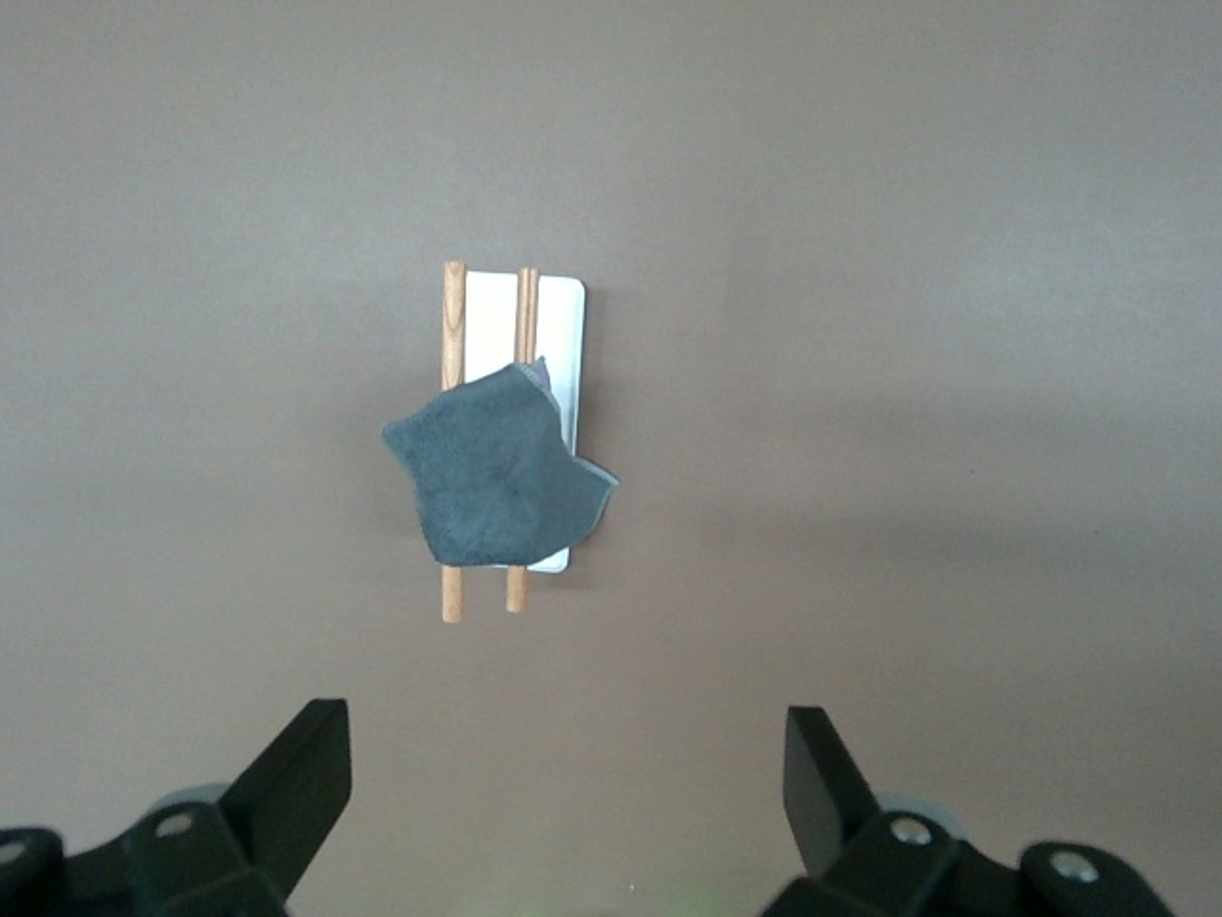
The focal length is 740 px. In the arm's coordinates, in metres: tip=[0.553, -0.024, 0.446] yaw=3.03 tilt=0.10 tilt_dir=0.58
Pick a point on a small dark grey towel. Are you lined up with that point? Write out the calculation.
Small dark grey towel: pixel (503, 491)
Spot straight below the gripper: (645, 462)
Offset right in the picture ≈ -0.091 m
Offset up in the picture ≈ -0.003 m
Picture right, in the arm's axes = (cos(yaw), sin(yaw)) = (cos(3.03), sin(3.03)) = (-0.994, 0.111)
Picture up, in the arm's axes = (-sin(yaw), cos(yaw)) = (-0.111, -0.994)
Move = offset right × picture right + offset up × picture up = -0.091 × (-0.994, 0.111) + (-0.003) × (-0.111, -0.994) = (0.091, -0.007) m
New position = tip + move = (0.553, -0.024) + (0.091, -0.007) = (0.644, -0.031) m
Length of the move = √(0.091² + (-0.007)²) = 0.091 m
Lined up (within 0.02 m)? 0.091 ≥ 0.02, so no
